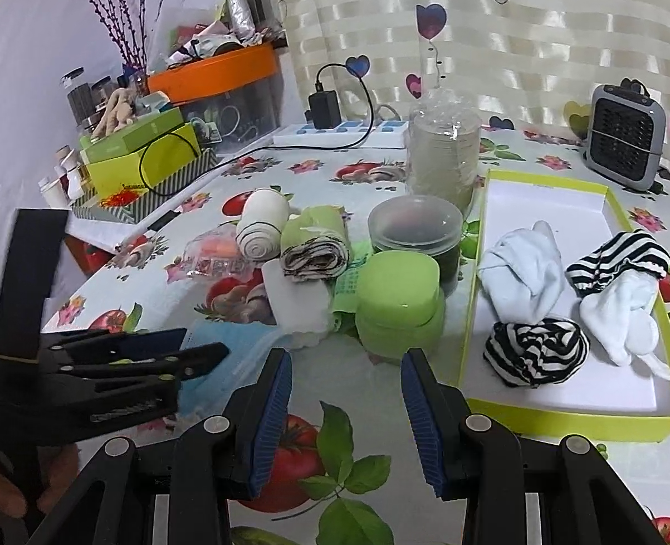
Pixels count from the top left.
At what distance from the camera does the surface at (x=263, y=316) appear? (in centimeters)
About 28.1 cm from the camera.

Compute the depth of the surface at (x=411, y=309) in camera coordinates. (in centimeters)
Looks like 18.2 cm.

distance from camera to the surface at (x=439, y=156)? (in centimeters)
Around 27.0 cm.

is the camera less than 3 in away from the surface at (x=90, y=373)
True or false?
false

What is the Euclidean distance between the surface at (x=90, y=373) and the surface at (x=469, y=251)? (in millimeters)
About 304 mm apart.

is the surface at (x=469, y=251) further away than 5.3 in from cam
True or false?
true

